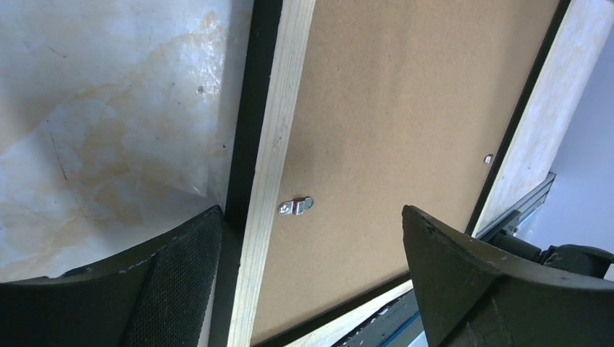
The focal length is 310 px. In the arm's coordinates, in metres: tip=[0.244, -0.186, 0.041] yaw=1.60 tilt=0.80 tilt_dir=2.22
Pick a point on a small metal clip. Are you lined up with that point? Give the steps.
Small metal clip: pixel (296, 205)
Where the gripper would land if lowered straight down: (286, 197)
Offset right in the picture ≈ 0.007 m
Offset up in the picture ≈ -0.008 m
Picture right, in the arm's axes = (cos(yaw), sin(yaw)) = (cos(1.60), sin(1.60)) = (-0.029, 1.000)
Picture up, in the arm's axes = (-sin(yaw), cos(yaw)) = (-1.000, -0.029)
Move = offset right * picture right + offset up * picture up = 0.007 * (-0.029, 1.000) + (-0.008) * (-1.000, -0.029) = (0.008, 0.007) m
New position = tip + move = (0.244, -0.186) + (0.008, 0.007) = (0.252, -0.179) m
Distance to move = sqrt(0.008^2 + 0.007^2) = 0.011 m
Lined up (within 0.02 m)? 0.011 < 0.02, so yes
